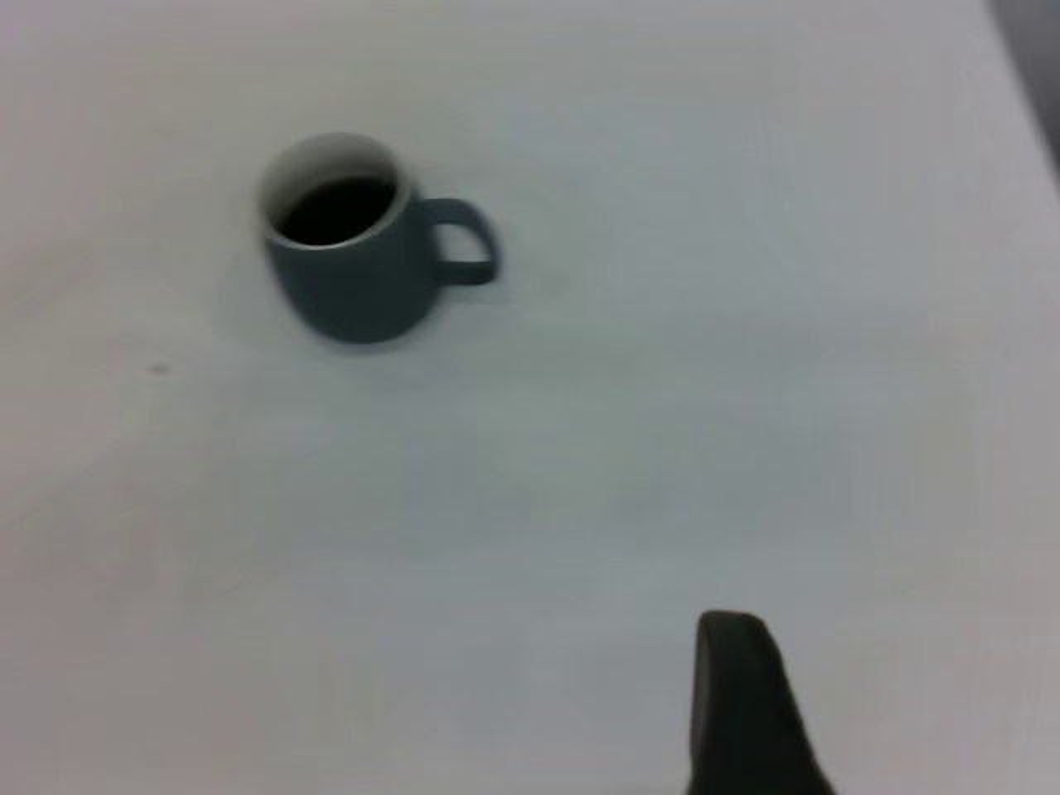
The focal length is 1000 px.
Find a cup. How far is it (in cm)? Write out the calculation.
Location: (351, 264)
Edges: (313, 138), (422, 318)
Size in pixels = sqrt((422 - 313)^2 + (318 - 138)^2) = 210 px
Real size ≈ 11.6 cm
Distance = focal length * real size / size in pixels = 1000 * 11.6 / 210 = 55.2 cm
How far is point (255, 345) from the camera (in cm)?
57.8
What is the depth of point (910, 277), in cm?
57.8
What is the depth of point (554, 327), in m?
0.573
